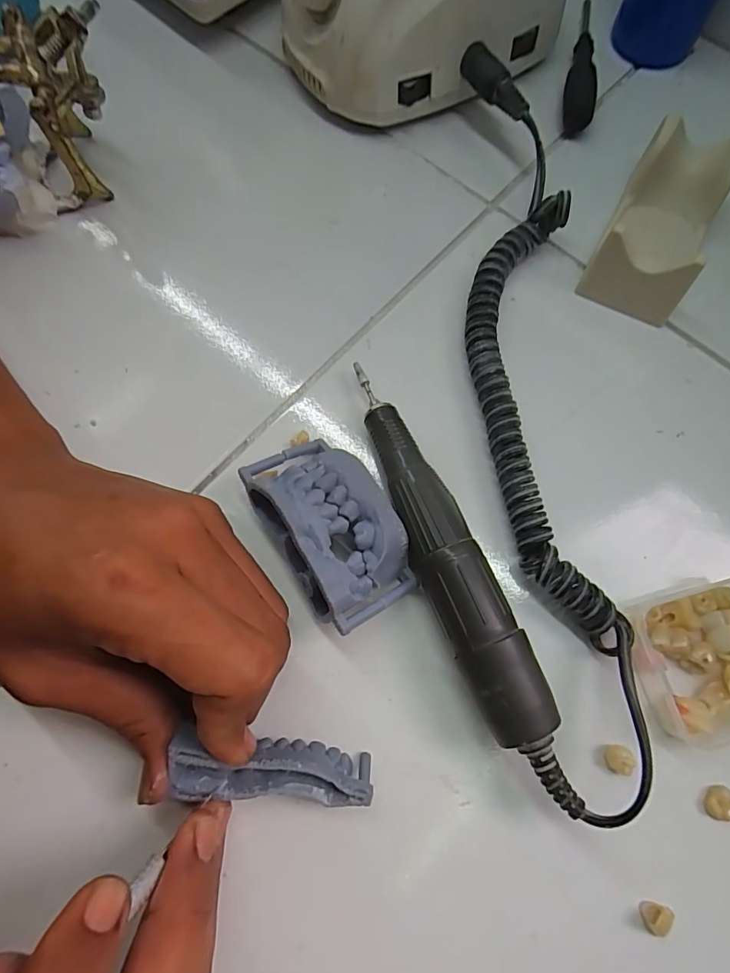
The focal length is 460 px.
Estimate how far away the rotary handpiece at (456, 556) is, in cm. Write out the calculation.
Edges: (354, 368), (540, 742)
Real size ≈ 17.4 cm
Size in pixels = sqrt((540 - 354)^2 + (742 - 368)^2) = 418 px
Distance from the camera = focal length * real size / size in pixels = 460 * 17.4 / 418 = 19.1 cm
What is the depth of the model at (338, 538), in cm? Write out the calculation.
Edges: (286, 449), (382, 610)
Real size ≈ 7.9 cm
Size in pixels = sqrt((382 - 286)^2 + (610 - 449)^2) = 187 px
Distance from the camera = focal length * real size / size in pixels = 460 * 7.9 / 187 = 19.4 cm
